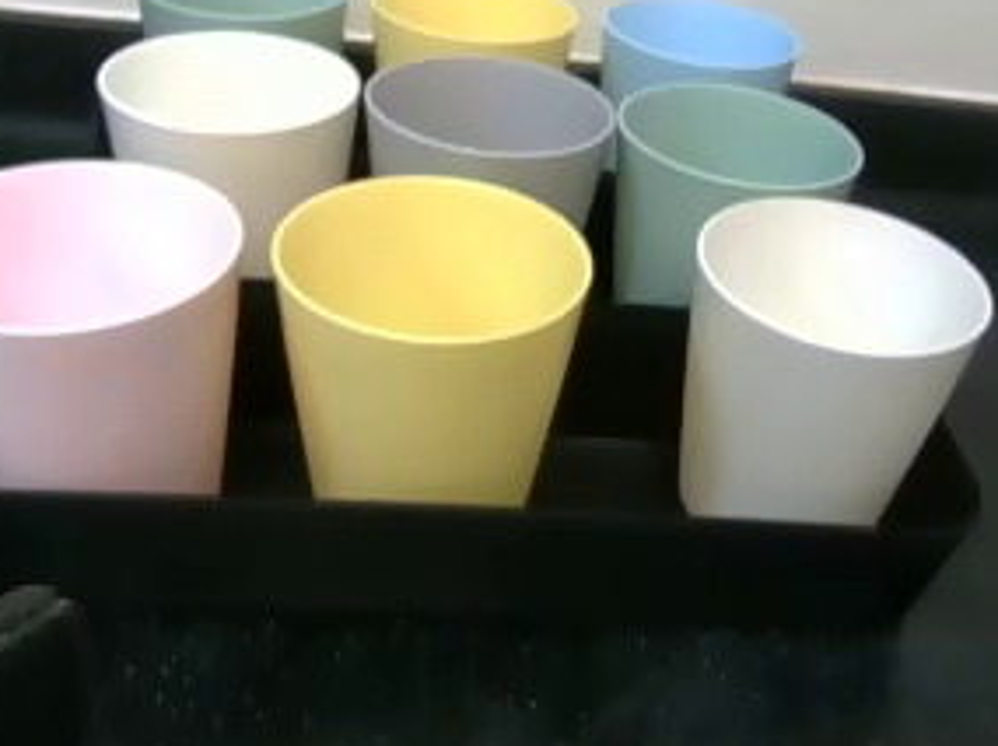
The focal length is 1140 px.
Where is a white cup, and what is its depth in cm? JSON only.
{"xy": [845, 306], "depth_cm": 32.6}
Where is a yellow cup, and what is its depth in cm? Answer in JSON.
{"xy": [432, 264], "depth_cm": 31.8}
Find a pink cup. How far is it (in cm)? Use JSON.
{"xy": [57, 264], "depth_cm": 28.9}
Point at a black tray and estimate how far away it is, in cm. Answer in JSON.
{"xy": [604, 555], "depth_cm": 28.7}
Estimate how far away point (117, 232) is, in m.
0.293
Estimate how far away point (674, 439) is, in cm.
37.0
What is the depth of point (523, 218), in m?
0.307
